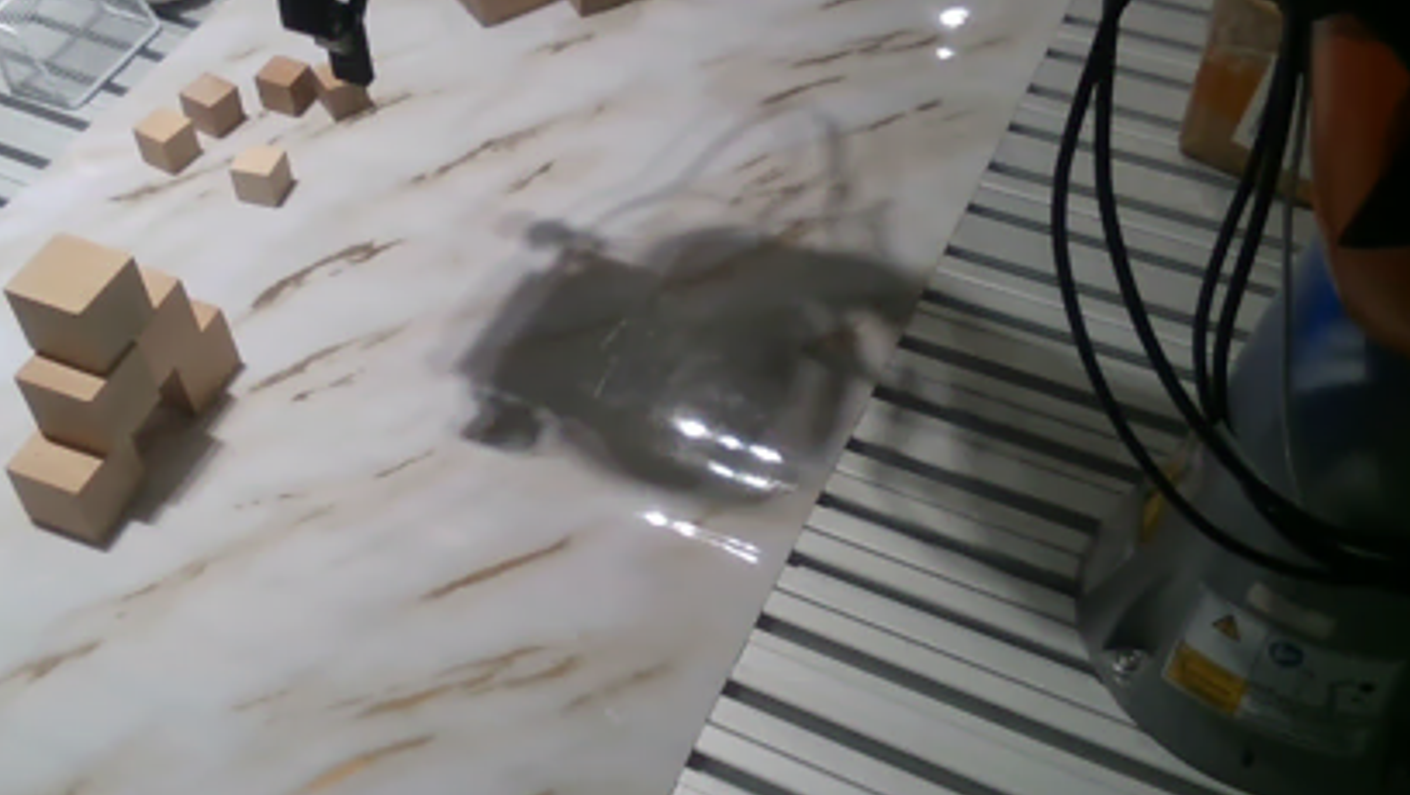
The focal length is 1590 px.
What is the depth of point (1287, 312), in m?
0.690
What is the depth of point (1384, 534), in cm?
65.5
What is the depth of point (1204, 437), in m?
0.712
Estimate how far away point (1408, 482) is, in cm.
65.2
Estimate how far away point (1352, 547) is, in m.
0.663
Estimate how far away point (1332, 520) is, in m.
0.663
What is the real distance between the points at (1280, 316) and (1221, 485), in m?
0.078
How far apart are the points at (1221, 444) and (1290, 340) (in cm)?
5.4
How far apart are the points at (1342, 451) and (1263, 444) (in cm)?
3.2
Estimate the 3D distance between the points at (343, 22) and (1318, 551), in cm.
50.3
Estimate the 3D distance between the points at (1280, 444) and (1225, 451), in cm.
2.7
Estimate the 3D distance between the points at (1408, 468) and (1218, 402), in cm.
8.3
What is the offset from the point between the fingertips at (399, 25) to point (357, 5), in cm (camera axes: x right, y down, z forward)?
-1.2, 0.4, -6.6
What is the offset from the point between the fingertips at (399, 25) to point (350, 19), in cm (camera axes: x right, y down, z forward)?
-1.5, 1.1, -6.8
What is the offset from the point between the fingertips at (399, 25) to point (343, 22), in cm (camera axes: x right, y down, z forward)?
-1.8, 1.2, -6.8
